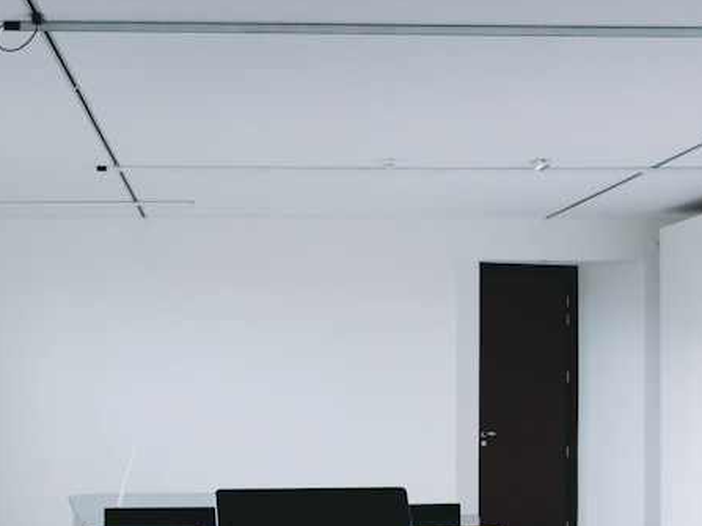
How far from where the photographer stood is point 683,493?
29.1 feet

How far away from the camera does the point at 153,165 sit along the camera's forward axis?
23.5 feet

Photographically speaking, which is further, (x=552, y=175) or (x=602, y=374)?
(x=602, y=374)

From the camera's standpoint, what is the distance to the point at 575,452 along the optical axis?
10.2 m

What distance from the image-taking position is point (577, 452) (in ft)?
33.6

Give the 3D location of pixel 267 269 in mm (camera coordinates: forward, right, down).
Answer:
(9582, -664, 54)

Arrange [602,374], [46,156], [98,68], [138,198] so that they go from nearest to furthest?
1. [98,68]
2. [46,156]
3. [138,198]
4. [602,374]

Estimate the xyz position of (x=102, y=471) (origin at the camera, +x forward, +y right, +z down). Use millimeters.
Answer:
(9350, -1967, 1651)

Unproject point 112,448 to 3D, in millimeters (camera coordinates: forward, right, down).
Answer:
(9359, -1890, 1462)

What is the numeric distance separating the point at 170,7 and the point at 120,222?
214 inches

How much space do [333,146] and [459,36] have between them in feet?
7.06

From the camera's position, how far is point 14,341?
9.37 m

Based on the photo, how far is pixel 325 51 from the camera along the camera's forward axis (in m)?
4.76

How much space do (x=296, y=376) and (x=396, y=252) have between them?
50.1 inches

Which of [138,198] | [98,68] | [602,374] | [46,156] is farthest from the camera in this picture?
[602,374]

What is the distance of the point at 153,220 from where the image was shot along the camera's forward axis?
374 inches

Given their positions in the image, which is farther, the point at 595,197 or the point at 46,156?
the point at 595,197

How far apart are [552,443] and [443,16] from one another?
21.0 feet

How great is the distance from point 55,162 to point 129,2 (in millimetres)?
3088

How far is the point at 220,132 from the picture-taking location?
20.6 feet

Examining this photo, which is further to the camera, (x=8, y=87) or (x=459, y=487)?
(x=459, y=487)

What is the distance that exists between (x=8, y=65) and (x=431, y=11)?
1748 mm

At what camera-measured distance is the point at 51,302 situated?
942 cm
